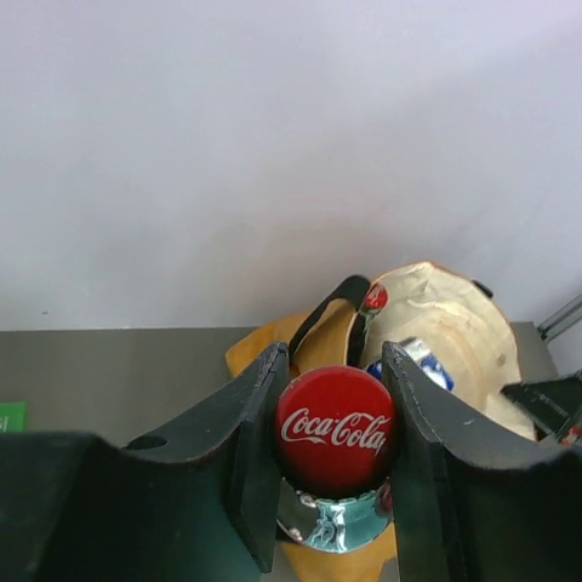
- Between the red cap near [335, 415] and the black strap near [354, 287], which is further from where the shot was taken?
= black strap
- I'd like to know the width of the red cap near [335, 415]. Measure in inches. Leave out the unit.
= 0.9
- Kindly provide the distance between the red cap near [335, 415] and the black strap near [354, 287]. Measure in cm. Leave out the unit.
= 32.3
